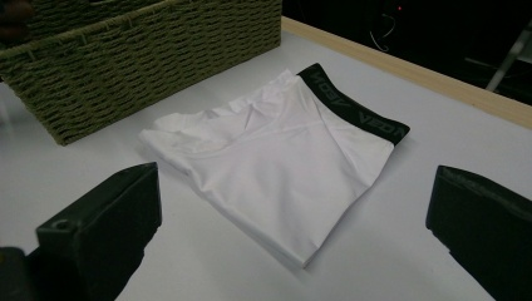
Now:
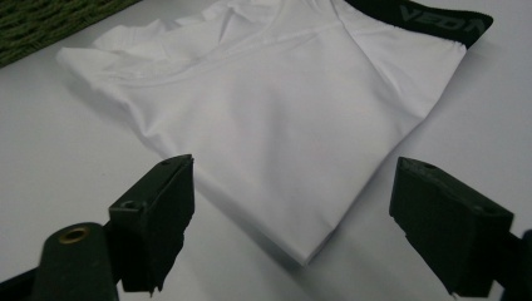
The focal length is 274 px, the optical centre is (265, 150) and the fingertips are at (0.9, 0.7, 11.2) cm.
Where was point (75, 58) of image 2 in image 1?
[152, 137]
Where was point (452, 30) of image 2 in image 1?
[387, 133]
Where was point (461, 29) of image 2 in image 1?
[392, 133]
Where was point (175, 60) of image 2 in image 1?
[216, 140]
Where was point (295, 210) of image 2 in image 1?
[297, 238]
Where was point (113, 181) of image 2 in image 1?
[181, 219]
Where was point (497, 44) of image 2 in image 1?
[415, 140]
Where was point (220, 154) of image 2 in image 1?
[251, 205]
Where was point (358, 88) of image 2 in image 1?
[332, 166]
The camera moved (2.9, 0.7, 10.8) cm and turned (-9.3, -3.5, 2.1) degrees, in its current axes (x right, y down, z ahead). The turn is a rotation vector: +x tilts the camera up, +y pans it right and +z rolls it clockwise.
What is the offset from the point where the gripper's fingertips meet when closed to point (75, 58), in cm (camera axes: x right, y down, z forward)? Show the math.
In image 1: (152, 137)
Lens distortion: small
Without the rotation = (152, 137) rotated by (9.3, 3.5, -2.1) degrees = (168, 96)
Parallax in x = 168 - 75 = 93 px
Pixels from centre = 168 - 265 = -97 px
Depth = (focal length * move right - pixels from centre * move ahead) / parallax = (274 * 2.9 - (-97) * 10.8) / 93 = (794.6 - (-1047.6)) / 93 = 1842.2 / 93 = 19.8 cm
Right of the camera: about -13.9 cm
Down from the camera: about -6.7 cm
Offset = (right, down, depth) - fingertips = (-13.9, -6.7, 19.8) - (0.9, 0.7, 11.2) = (-14.8, -7.4, 8.6) cm
Is that point where the fingertips would close? no
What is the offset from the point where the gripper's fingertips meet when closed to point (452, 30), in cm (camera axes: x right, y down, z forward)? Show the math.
In image 1: (387, 133)
Lens distortion: small
Without the rotation = (387, 133) rotated by (9.3, 3.5, -2.1) degrees = (410, 81)
Parallax in y = 81 - 30 = 51 px
Pixels from centre = 81 - 150 = -69 px
Depth = (focal length * move down - pixels from centre * move ahead) / parallax = (274 * 0.7 - (-69) * 10.8) / 51 = (191.8 - (-745.2)) / 51 = 937 / 51 = 18.4 cm
Right of the camera = (x - centre x) * depth / focal length = (452 - 265) * 18.4 / 274 = 12.6 cm
Down from the camera = (y - centre y) * depth / focal length = (30 - 150) * 18.4 / 274 = -8.1 cm
Offset = (right, down, depth) - fingertips = (12.6, -8.1, 18.4) - (0.9, 0.7, 11.2) = (11.7, -8.8, 7.2) cm
Is that point where the fingertips would close? no
